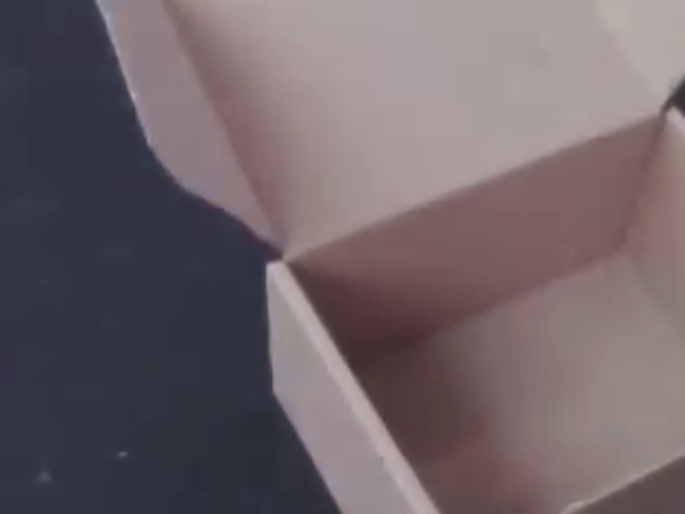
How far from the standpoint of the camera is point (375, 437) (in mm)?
380

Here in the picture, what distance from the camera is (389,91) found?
44.8 cm

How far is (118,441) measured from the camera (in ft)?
1.553

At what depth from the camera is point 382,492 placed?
393 mm

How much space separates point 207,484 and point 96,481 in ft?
0.143

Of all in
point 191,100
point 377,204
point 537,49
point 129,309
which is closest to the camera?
point 191,100

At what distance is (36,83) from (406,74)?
0.738 ft

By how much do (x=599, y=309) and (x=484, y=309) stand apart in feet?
0.166

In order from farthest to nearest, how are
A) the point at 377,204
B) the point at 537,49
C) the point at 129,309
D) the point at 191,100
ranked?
the point at 129,309
the point at 537,49
the point at 377,204
the point at 191,100

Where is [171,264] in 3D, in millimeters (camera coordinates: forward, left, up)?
(526, 74, -3)

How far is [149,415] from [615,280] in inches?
8.18

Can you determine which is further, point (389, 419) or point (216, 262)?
point (216, 262)

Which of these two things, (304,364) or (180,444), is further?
(180,444)

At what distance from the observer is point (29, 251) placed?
0.529 m

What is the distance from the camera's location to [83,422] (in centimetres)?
47.8

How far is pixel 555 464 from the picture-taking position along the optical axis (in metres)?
0.470

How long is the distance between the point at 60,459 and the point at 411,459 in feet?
0.451

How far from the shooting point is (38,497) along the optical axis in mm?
457

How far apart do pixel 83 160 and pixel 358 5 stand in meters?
0.169

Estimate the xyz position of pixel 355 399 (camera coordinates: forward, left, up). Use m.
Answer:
(0.388, -0.004, -0.045)

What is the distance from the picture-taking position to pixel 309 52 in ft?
1.478

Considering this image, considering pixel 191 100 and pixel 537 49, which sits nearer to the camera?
pixel 191 100

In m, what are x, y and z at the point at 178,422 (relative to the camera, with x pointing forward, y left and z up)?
(0.480, 0.065, -0.065)
